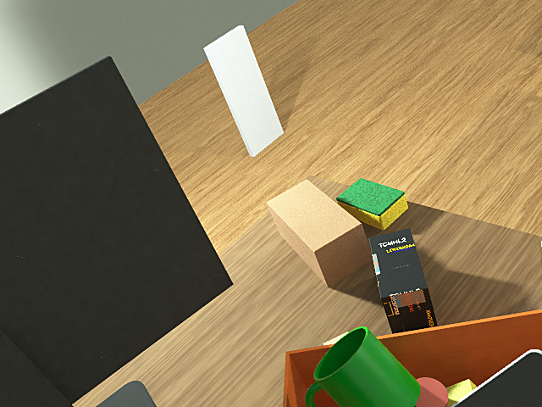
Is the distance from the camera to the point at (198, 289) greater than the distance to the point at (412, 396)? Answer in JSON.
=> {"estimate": true}
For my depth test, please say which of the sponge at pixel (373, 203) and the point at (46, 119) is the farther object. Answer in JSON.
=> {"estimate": "sponge at pixel (373, 203)"}
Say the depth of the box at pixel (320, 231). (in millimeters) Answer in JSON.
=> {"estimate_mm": 882}
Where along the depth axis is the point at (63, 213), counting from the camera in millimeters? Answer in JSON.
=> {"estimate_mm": 627}
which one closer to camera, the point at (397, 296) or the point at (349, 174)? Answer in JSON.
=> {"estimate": "point at (397, 296)"}
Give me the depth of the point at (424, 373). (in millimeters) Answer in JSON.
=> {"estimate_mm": 657}
